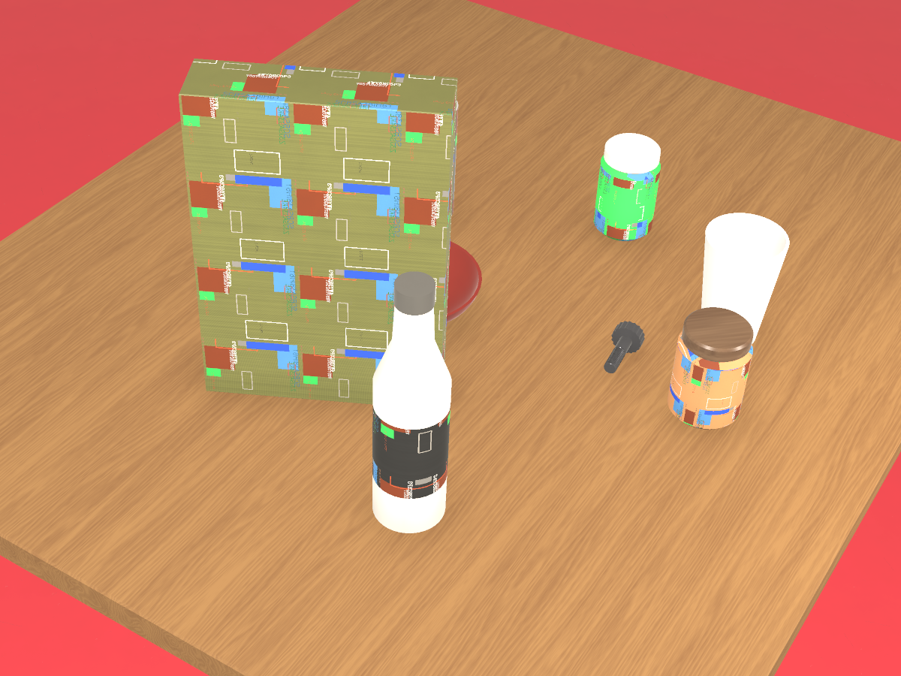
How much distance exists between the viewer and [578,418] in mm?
1306

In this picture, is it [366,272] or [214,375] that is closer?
[366,272]

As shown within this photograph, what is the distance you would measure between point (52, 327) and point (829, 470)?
2.330ft

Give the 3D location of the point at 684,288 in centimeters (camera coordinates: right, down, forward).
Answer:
(22.9, -4.9, 145.5)

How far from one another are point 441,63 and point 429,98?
0.659 m

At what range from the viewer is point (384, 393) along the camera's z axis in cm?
111.1

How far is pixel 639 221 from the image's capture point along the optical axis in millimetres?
1491

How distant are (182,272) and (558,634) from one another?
0.551 meters

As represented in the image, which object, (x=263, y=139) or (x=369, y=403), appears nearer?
(x=263, y=139)

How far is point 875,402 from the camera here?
4.386 ft

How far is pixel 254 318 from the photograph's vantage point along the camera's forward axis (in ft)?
4.123

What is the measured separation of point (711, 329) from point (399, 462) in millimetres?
303

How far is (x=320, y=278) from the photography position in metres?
1.223

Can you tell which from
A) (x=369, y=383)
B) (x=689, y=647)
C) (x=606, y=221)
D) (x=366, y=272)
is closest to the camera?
(x=689, y=647)

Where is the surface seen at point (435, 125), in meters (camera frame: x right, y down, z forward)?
(-0.012, -0.160, 1.120)

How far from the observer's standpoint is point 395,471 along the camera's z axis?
1153mm

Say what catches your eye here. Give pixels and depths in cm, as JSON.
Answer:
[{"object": "cup", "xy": [742, 276], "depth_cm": 131.8}, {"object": "jar", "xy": [710, 368], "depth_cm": 125.0}]

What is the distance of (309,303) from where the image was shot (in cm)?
124.1
